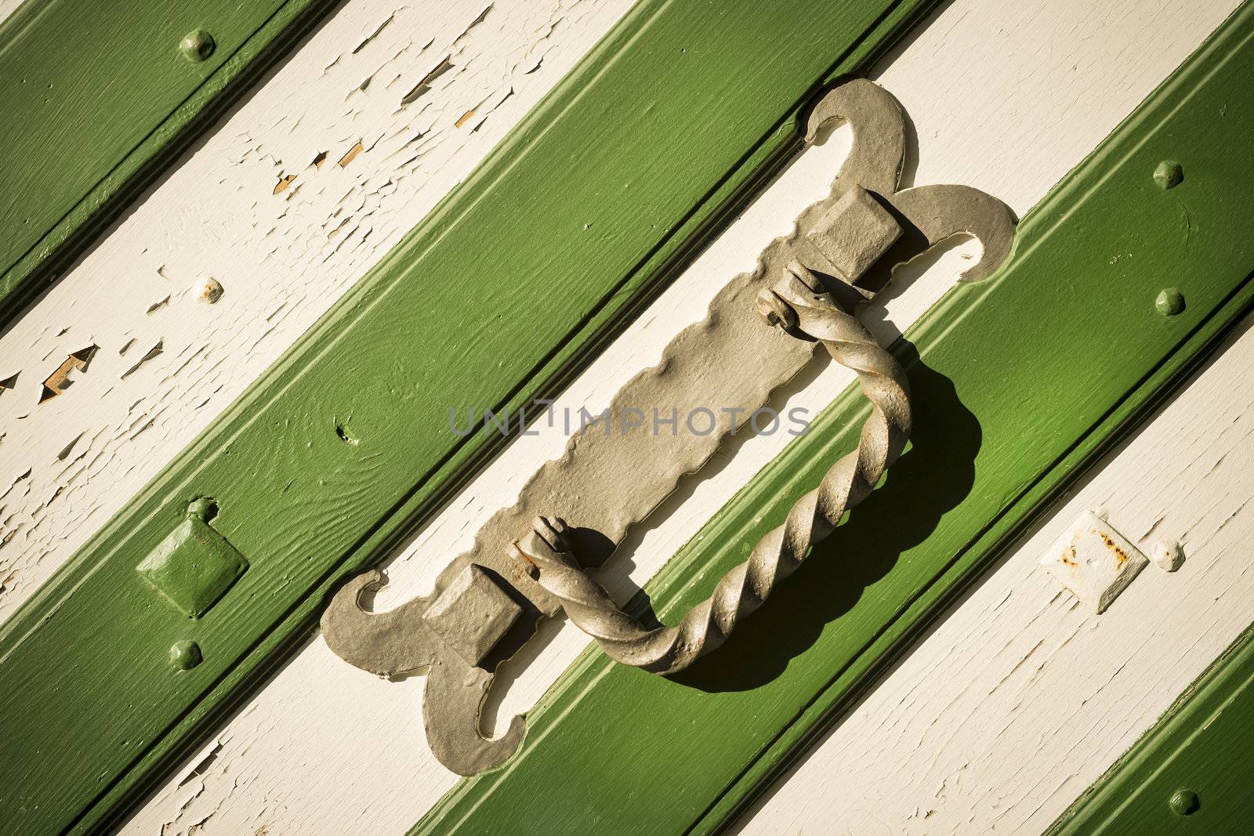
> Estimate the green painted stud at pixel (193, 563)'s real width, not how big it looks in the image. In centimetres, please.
Around 4.0 centimetres
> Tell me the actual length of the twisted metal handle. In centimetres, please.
Around 13.5 centimetres
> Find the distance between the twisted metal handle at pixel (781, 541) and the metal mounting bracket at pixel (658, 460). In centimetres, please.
Around 5.2 centimetres
